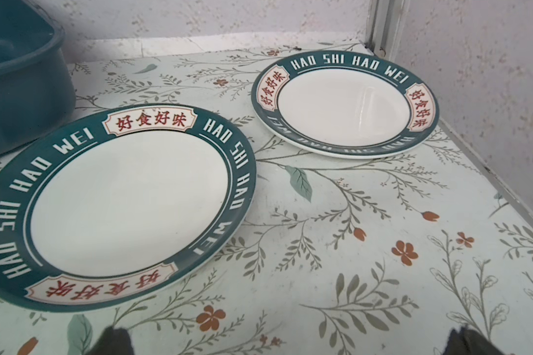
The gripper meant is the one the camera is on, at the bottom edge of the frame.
does the gripper need to shift left to line up with the teal-rimmed plate at x=120, y=207
Format: JSON Answer: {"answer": true}
